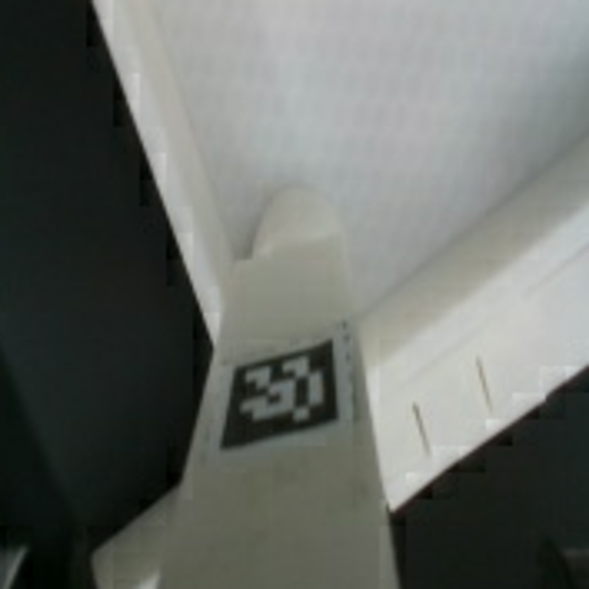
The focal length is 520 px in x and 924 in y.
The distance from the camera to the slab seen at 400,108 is 17.1cm.
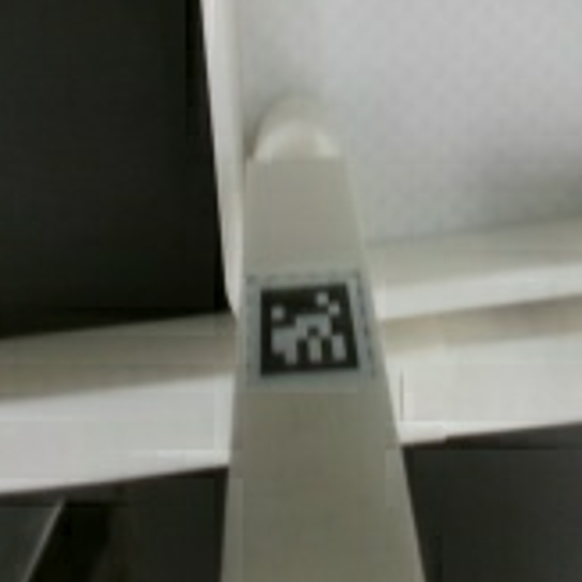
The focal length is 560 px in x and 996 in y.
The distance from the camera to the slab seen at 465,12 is 19.4cm.
